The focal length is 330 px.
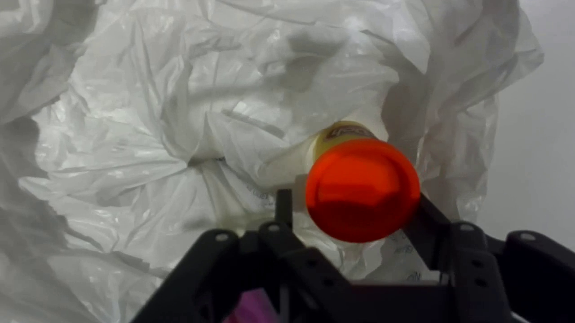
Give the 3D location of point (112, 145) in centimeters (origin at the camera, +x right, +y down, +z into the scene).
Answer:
(-10.1, -1.0, 18.9)

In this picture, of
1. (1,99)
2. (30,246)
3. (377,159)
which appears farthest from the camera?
(30,246)

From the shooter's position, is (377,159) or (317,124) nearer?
(377,159)

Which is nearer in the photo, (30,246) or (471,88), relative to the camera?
(471,88)

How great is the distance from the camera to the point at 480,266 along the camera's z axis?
9.4cm

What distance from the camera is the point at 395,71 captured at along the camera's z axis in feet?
0.54

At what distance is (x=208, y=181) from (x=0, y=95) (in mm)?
109

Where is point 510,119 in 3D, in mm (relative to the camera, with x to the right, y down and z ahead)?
(127, -26, 190)

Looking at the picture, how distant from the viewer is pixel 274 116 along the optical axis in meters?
0.18

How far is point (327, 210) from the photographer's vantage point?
0.449 feet

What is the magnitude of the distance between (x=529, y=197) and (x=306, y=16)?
0.593 ft

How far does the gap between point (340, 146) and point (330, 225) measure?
34 mm

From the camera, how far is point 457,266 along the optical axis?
0.09 meters

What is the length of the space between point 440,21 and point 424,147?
56 millimetres

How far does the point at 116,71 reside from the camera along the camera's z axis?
0.566ft

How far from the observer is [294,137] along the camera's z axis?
18.6cm

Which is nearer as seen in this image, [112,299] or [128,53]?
[128,53]

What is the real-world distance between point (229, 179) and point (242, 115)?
4.1cm

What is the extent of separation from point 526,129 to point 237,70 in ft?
0.55

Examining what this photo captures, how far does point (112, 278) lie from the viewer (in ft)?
0.72

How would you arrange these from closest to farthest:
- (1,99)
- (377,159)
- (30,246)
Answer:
(377,159), (1,99), (30,246)

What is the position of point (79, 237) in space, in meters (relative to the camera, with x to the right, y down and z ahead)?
(-0.143, 0.050, 0.225)

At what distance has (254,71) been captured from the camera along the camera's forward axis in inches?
6.68
